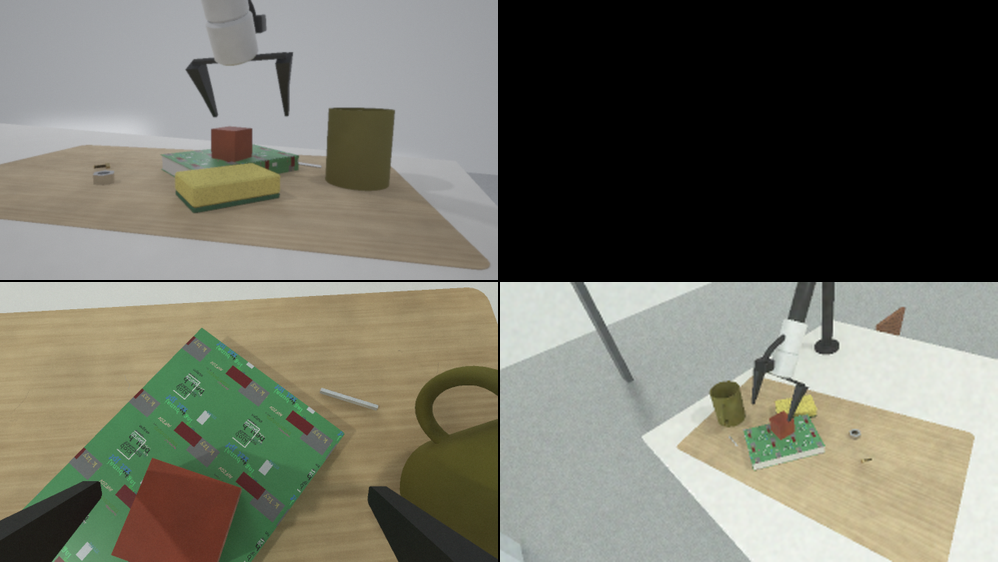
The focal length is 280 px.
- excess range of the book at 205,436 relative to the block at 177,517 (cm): 5.7
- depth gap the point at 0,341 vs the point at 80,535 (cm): 6.1
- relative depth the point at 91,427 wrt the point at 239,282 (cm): -3.9
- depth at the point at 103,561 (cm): 16.6
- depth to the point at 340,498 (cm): 20.3
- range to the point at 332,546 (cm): 19.4
